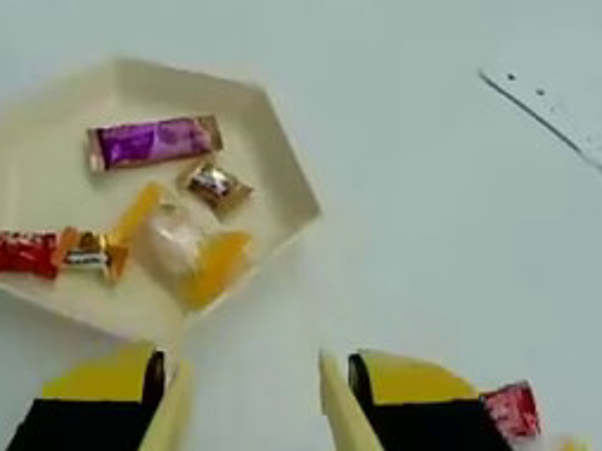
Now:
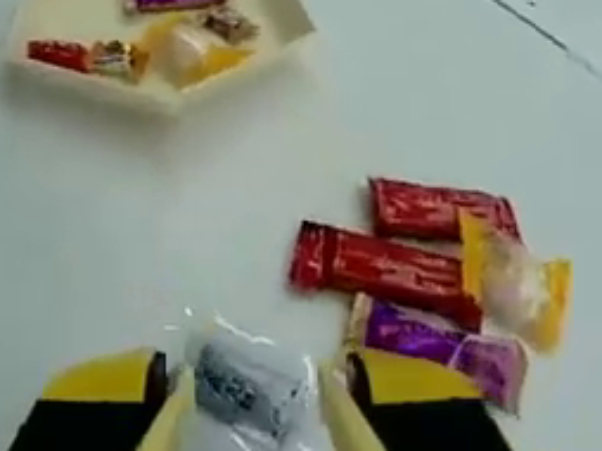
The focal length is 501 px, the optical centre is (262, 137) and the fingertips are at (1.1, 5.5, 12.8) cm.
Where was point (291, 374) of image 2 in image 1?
out of view
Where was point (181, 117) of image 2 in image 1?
[174, 343]
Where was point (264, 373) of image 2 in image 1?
out of view
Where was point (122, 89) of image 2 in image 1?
[101, 306]
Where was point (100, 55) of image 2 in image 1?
[72, 252]
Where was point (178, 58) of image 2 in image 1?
[164, 259]
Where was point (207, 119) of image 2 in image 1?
[205, 338]
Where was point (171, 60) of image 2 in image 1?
[155, 259]
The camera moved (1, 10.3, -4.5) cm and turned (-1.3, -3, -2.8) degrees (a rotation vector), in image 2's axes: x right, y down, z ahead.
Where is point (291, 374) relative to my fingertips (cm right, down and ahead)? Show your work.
Match in image 1: out of view, so can't triangulate
Depth ≈ 18.7 cm
Right of the camera ≈ 1.2 cm
Down from the camera ≈ 9.6 cm
From the fingertips = (right, down, depth) - fingertips = (1.2, 9.6, 18.7) - (1.1, 5.5, 12.8) = (0.1, 4.1, 5.9) cm
Is that point where the fingertips would close? no
